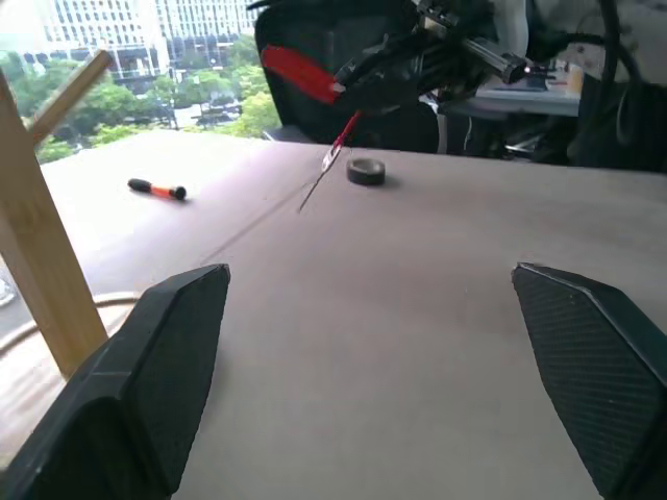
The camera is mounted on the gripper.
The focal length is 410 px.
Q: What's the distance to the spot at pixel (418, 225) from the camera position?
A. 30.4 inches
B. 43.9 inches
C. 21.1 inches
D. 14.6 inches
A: D.
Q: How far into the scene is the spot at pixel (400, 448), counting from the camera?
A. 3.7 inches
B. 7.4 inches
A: B.
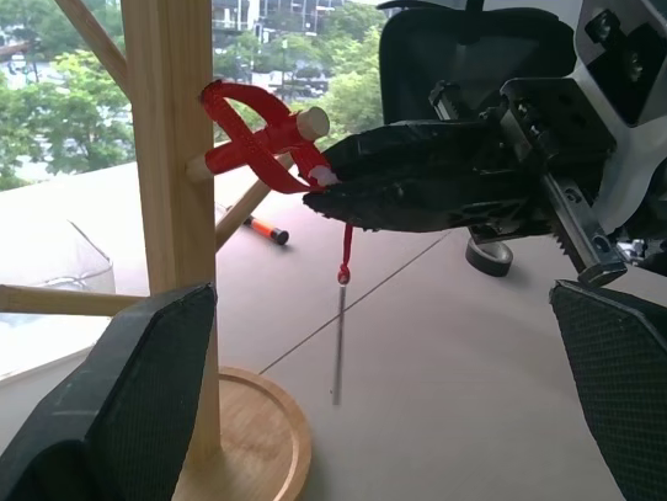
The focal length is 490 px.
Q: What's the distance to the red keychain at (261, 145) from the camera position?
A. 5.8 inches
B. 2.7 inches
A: A.
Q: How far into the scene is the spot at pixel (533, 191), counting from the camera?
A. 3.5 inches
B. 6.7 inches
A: B.
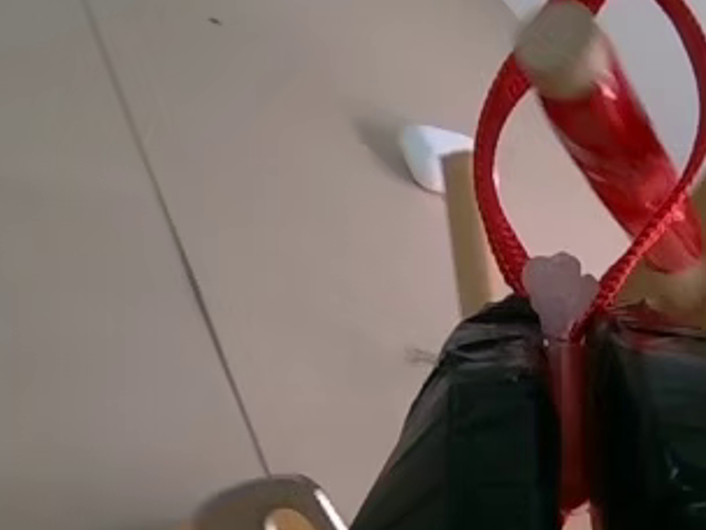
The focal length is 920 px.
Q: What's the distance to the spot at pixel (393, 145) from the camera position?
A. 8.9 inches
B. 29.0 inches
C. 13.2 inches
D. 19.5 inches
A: D.
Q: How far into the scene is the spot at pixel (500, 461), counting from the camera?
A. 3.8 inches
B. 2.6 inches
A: B.
